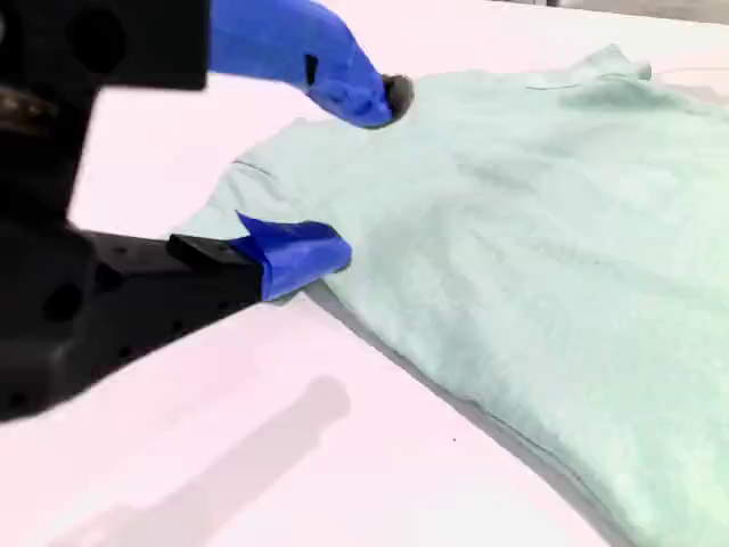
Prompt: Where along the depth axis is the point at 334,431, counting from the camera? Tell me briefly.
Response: The depth of the point at 334,431 is 13.2 centimetres.

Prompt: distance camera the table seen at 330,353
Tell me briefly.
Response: The table seen at 330,353 sits 15.4 centimetres from the camera.

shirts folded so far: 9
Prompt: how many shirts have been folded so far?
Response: 9 shirts have been folded so far.

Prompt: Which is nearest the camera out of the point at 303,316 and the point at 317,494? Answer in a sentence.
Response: Between the point at 303,316 and the point at 317,494, the one more in the foreground is the point at 317,494.

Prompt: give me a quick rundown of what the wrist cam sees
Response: A pale green garment, likely a shirt, is spread out on a white surface. A black gripper with blue-wrapped fingertips reaches in from the left, and its shadow falls on the surface below.

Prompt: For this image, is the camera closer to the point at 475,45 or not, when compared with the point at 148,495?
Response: no

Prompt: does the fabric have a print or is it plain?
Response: Plain, with soft wrinkles

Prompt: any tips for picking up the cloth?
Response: Pinch it gently at an edge and lift slowly so it doesn't bunch up.

